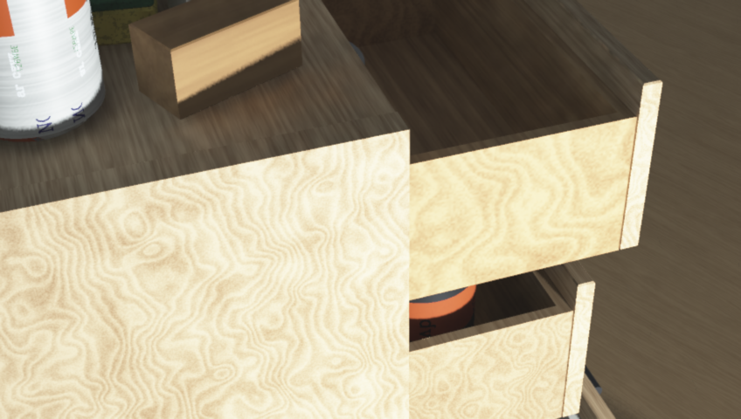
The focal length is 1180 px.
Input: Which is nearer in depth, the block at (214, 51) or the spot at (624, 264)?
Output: block at (214, 51)
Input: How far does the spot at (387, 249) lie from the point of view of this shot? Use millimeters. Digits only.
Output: 628
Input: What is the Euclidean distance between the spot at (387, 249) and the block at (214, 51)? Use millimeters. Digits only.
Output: 138
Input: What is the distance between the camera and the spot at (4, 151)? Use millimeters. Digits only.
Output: 579
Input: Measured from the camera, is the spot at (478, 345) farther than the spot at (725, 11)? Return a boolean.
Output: False
